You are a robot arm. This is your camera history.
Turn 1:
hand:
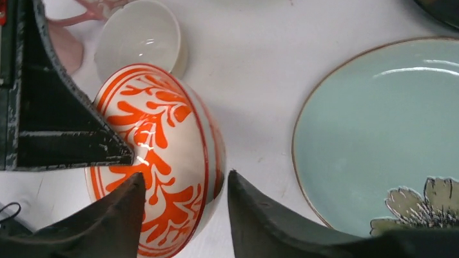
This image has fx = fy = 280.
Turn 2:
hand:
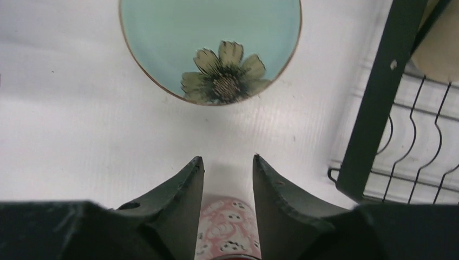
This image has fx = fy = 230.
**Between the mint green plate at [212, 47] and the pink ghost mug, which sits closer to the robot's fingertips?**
The pink ghost mug.

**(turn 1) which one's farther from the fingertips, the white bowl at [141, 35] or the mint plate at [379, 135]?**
The white bowl.

